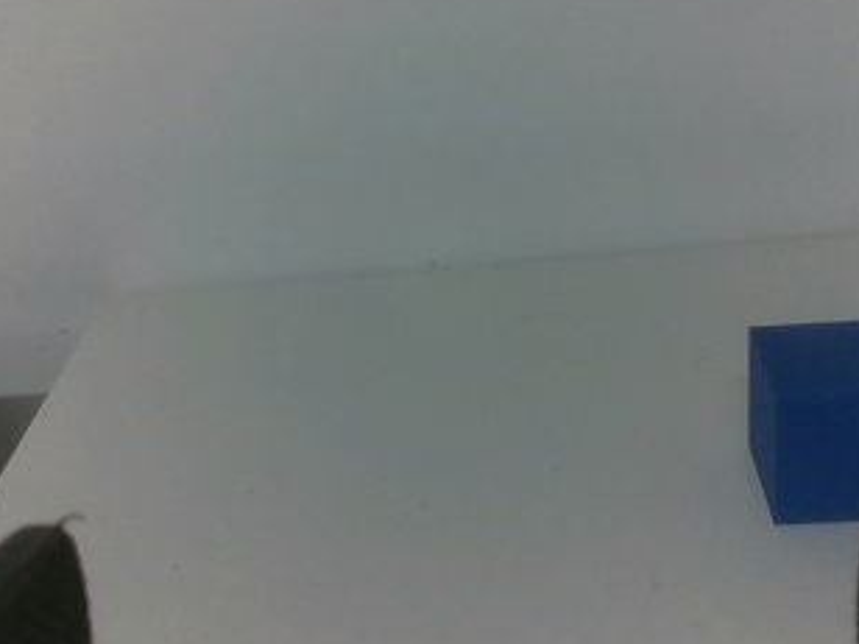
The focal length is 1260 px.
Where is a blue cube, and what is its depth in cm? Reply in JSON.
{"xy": [838, 377], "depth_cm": 40.4}
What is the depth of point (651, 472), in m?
0.460
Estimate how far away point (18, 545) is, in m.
0.110
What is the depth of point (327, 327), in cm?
59.5
